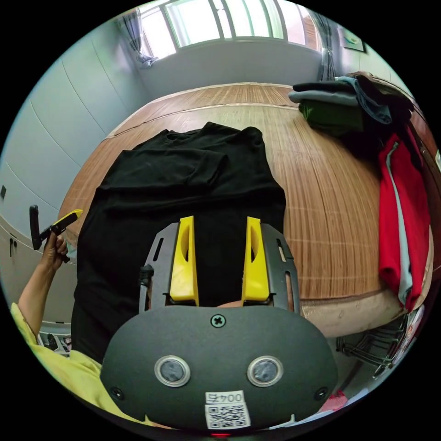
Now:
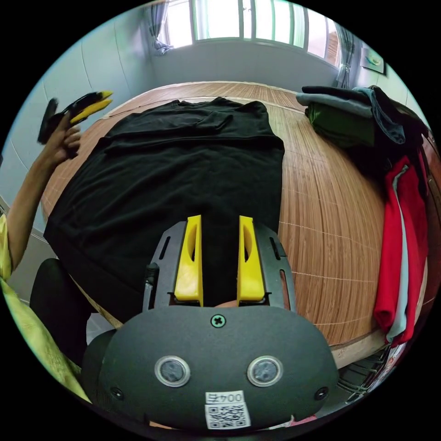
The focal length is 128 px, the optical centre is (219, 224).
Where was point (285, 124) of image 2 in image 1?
[283, 125]
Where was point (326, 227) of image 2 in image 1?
[326, 207]
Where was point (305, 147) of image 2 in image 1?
[303, 145]
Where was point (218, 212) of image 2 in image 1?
[249, 207]
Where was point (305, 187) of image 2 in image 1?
[307, 179]
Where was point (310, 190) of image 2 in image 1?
[311, 181]
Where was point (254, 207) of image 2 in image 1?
[272, 200]
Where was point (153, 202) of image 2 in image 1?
[197, 206]
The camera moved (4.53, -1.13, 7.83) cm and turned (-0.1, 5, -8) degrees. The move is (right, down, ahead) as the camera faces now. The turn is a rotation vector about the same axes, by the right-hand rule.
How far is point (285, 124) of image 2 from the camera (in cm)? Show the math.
Same point in image 1: (283, 125)
Lens distortion: too large to triangulate
Depth by eye ≈ 34.2 cm
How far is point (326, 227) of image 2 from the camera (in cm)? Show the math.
Same point in image 1: (326, 207)
Lens distortion: too large to triangulate
Depth by eye ≈ 17.9 cm
